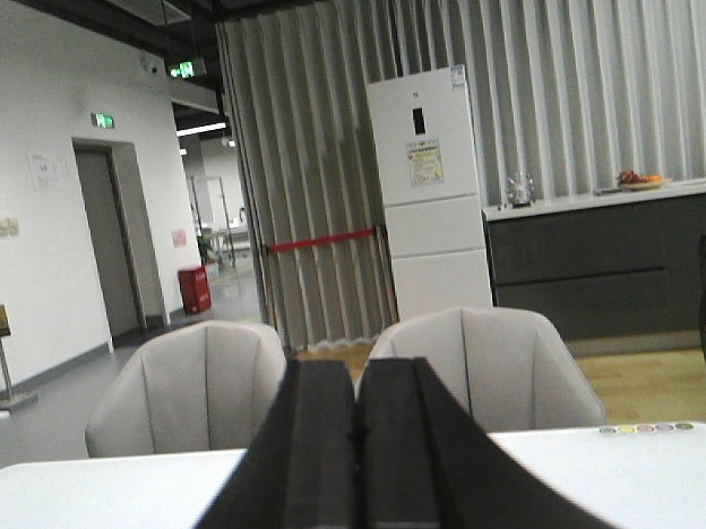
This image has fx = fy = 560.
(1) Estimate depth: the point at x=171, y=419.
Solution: 1321mm.
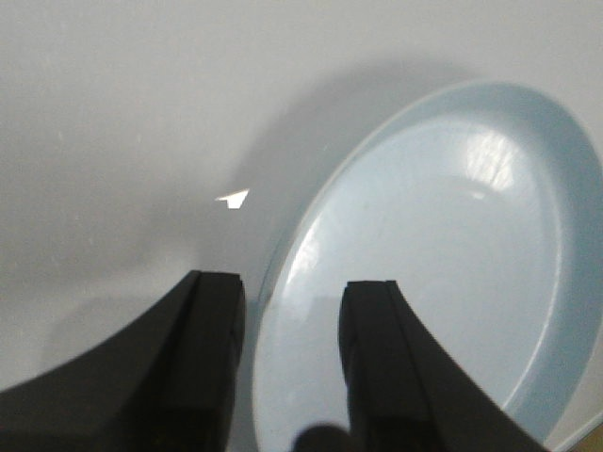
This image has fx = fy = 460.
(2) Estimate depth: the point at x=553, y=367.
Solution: 241mm.
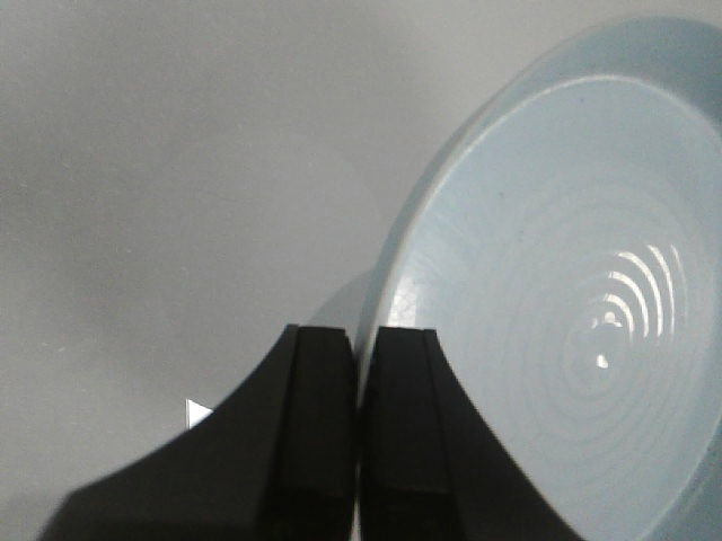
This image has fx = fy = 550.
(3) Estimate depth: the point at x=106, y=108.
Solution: 188mm.
